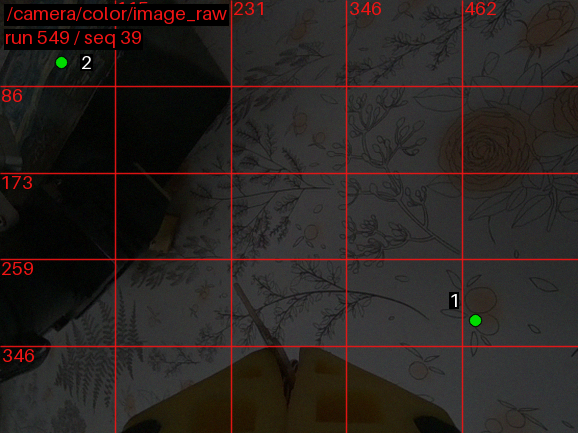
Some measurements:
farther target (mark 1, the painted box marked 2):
The painted box marked 2.
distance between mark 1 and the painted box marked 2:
11.7 in.
